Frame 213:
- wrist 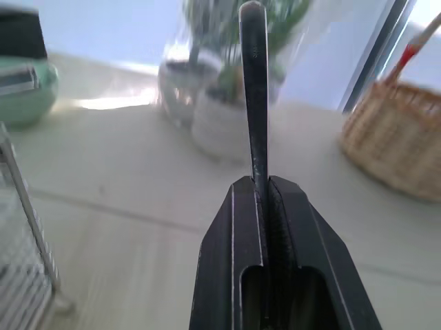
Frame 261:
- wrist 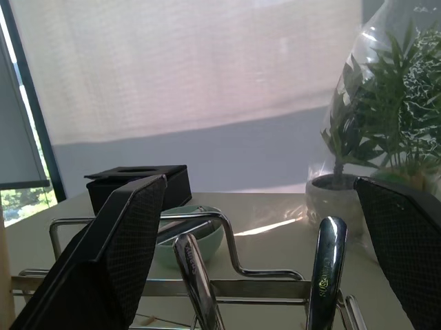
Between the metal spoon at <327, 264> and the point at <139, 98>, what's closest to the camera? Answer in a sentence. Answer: Of the metal spoon at <327, 264> and the point at <139, 98>, the camera is closer to the metal spoon at <327, 264>.
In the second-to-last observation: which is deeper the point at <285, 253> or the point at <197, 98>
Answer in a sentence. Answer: For the point at <285, 253> versus the point at <197, 98>, the deeper object is the point at <197, 98>.
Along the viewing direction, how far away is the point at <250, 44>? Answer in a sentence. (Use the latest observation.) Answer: The camera depth at the point at <250, 44> is 29.1 inches.
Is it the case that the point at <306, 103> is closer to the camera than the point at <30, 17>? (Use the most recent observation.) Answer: Yes
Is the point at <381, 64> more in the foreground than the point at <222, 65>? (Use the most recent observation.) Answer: Yes
